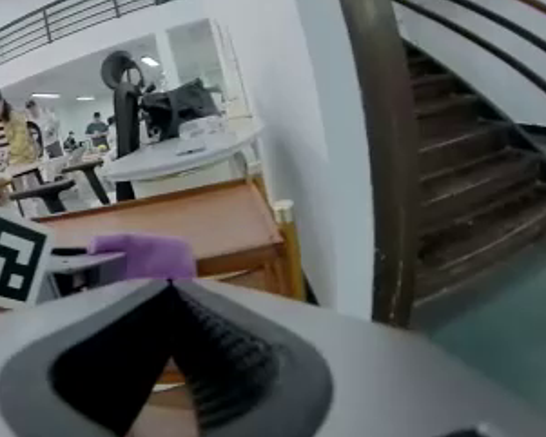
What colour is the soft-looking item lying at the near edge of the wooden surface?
Purple
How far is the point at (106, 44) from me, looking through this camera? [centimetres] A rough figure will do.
About 329 cm
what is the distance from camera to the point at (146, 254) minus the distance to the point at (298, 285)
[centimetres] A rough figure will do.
About -9 cm
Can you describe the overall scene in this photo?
The photo shows a bright indoor space with white walls, seen in a tilted view from just behind a gripper. A dark staircase rises on the right, while a wooden surface and a pale table stand nearer the middle and left. People can be seen in the background on the left, under ceiling lights.
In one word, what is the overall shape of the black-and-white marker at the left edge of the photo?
Square
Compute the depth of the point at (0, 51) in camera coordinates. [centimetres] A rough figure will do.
About 276 cm
